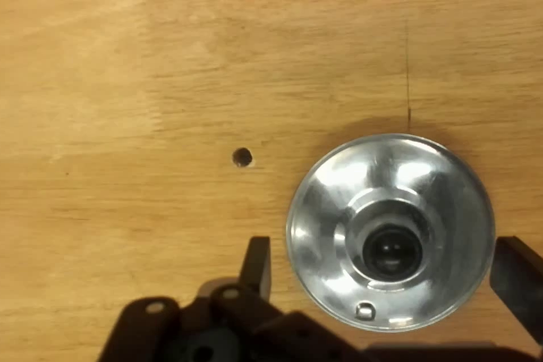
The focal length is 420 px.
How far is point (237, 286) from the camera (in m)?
0.116
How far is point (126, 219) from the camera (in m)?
0.215
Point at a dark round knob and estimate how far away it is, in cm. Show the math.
Position in the image: (393, 248)
Opposite edges: (363, 252), (421, 252)
Apparent size = 421 - 363 = 58 px
True size ≈ 2.5 cm
Distance from the camera = focal length · true size / apparent size = 420 · 2.5 / 58 = 18.1 cm
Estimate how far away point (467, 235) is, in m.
0.186
